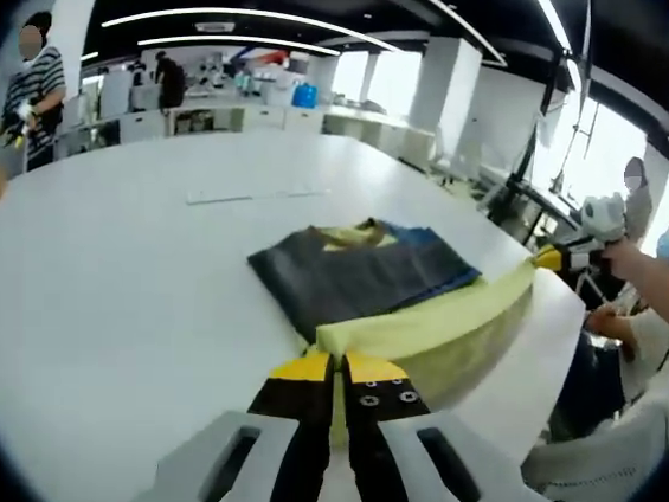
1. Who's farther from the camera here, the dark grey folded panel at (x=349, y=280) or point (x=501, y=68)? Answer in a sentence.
Out of the dark grey folded panel at (x=349, y=280) and point (x=501, y=68), the one further from the camera is point (x=501, y=68).
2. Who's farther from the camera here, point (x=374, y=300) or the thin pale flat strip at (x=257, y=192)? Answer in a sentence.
Out of point (x=374, y=300) and the thin pale flat strip at (x=257, y=192), the one further from the camera is the thin pale flat strip at (x=257, y=192).
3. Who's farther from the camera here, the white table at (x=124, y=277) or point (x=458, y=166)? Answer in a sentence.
Out of the white table at (x=124, y=277) and point (x=458, y=166), the one further from the camera is point (x=458, y=166).
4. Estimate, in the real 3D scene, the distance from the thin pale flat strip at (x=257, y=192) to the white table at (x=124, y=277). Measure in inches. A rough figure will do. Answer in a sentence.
The distance separating the thin pale flat strip at (x=257, y=192) and the white table at (x=124, y=277) is roughly 12 inches.
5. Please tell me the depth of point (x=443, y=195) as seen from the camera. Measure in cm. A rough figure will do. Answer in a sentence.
Point (x=443, y=195) sits 70 centimeters from the camera.
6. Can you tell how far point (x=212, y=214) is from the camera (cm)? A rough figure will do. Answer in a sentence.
From the viewpoint of this photo, point (x=212, y=214) is 38 centimeters away.
